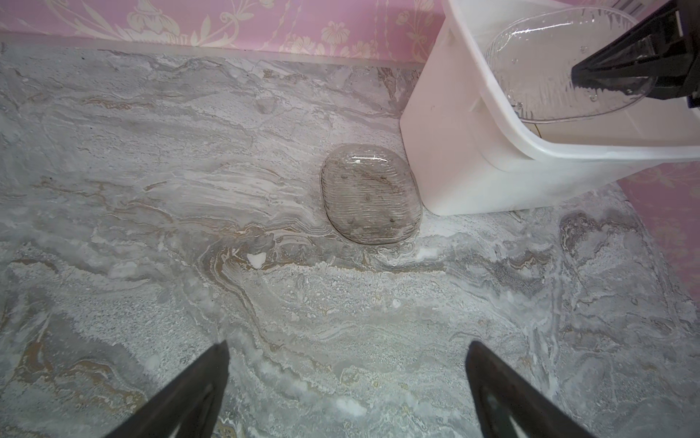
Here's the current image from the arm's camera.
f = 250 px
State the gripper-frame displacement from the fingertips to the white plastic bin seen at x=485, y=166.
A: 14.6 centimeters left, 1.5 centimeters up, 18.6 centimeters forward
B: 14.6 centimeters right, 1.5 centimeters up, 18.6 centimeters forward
B
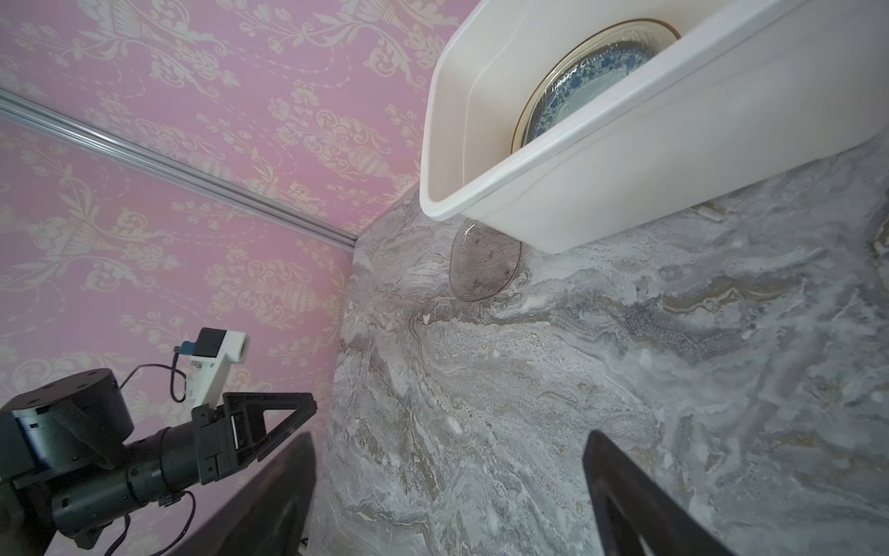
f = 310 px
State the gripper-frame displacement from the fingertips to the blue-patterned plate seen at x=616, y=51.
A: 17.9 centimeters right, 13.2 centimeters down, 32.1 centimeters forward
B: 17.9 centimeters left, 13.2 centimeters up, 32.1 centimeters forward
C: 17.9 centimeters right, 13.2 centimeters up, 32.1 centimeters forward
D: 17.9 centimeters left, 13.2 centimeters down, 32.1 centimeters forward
C
